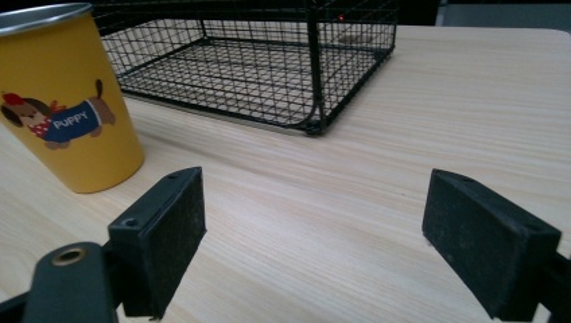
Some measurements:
> Which is farther away in this picture, the cup @ [65, 101] or pixel [412, 306]?
The cup @ [65, 101], by depth.
> Guess how far pixel [311, 236] is from the lens.
About 16.4 centimetres from the camera.
> What distance is pixel [171, 77] from the camera at?
Looks like 37.9 centimetres.
> Depth ordering question: pixel [178, 100] in front of pixel [42, 76] relative to the camera? Return a boolean.
False
> what depth is pixel [407, 263] at
It's roughly 14.4 centimetres from the lens.
> For this image, is pixel [544, 123] less than 30 centimetres away from the camera? Return a boolean.
True
> Checking: how far is the cup @ [65, 101] from pixel [544, 123]?
Roughly 32.8 centimetres in a straight line.
